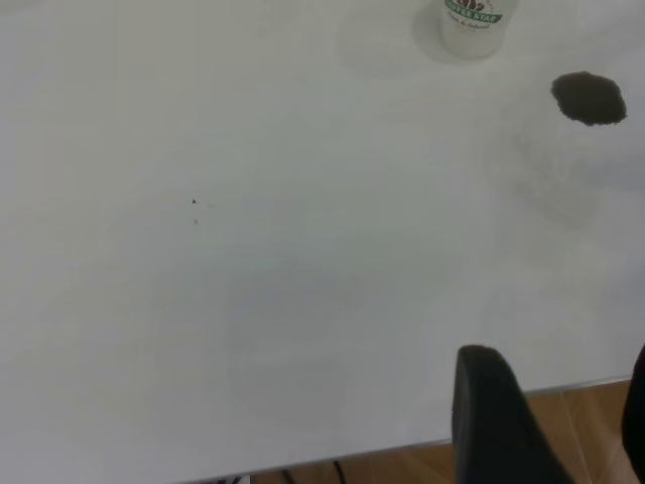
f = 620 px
Prompt: Does the stain at (590, 100) stretch wider than 0.1 metres?
(A) No (B) Yes
Response: A

